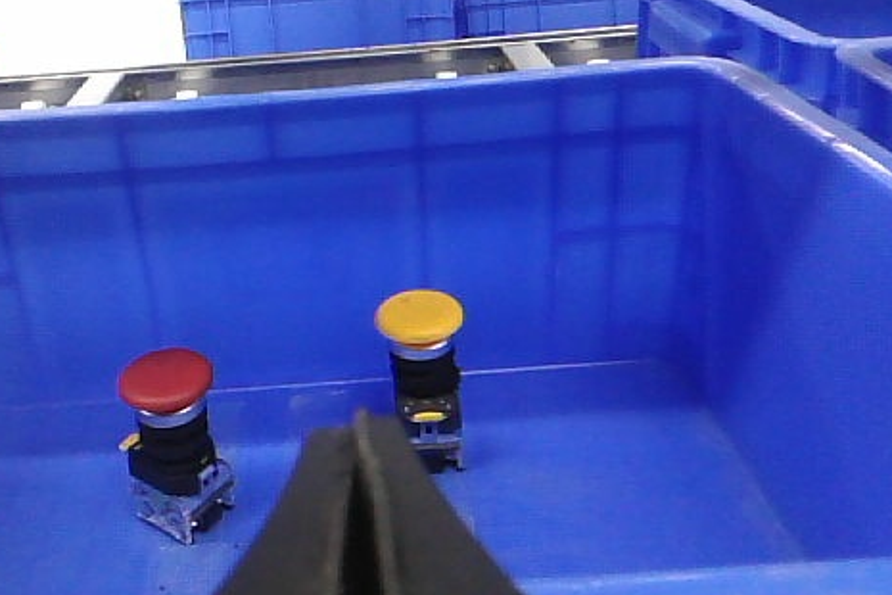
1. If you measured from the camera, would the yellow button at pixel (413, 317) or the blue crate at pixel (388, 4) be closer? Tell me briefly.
The yellow button is nearer.
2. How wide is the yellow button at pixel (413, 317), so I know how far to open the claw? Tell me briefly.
3.6 cm, roughly.
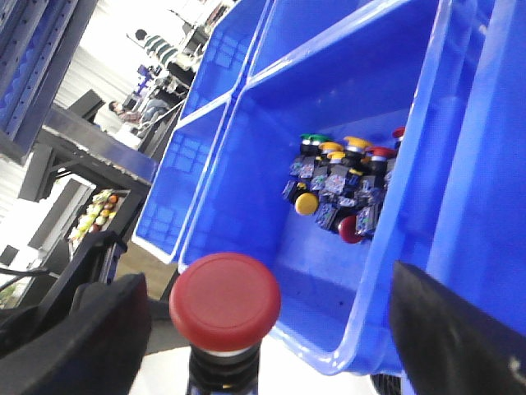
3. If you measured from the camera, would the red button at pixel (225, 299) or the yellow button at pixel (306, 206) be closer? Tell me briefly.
The red button is nearer.
